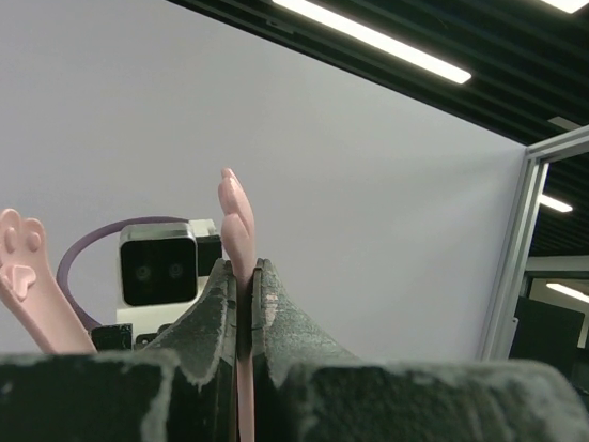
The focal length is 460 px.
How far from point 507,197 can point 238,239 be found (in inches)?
33.60

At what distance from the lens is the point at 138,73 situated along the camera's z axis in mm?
724

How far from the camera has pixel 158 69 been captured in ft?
2.403

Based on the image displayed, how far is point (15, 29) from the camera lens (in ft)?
2.236

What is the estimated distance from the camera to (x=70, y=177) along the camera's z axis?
684 mm

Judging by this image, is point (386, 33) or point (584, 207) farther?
point (584, 207)

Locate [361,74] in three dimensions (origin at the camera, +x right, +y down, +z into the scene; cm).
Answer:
(39.2, -86.9, 275.8)

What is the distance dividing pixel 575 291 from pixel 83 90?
4.835m

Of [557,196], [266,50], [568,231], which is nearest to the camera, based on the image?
[266,50]

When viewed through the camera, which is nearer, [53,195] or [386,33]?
[53,195]

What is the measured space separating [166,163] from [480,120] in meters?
2.485

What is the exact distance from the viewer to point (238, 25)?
2.626 meters

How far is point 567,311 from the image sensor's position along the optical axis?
94.5cm

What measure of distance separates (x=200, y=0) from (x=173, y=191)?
218.4cm

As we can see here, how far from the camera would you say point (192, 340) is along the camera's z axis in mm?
82

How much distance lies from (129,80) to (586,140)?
74.6 cm

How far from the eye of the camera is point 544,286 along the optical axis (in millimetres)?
4591

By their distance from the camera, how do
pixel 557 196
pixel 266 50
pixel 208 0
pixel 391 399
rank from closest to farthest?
pixel 391 399
pixel 266 50
pixel 208 0
pixel 557 196

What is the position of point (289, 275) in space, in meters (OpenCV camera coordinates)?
(-0.011, 0.088, 0.757)

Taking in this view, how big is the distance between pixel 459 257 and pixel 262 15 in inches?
86.67

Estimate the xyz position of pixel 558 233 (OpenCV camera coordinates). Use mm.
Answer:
(2281, 108, 4214)

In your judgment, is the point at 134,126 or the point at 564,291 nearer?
the point at 134,126

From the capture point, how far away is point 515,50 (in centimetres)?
226.2
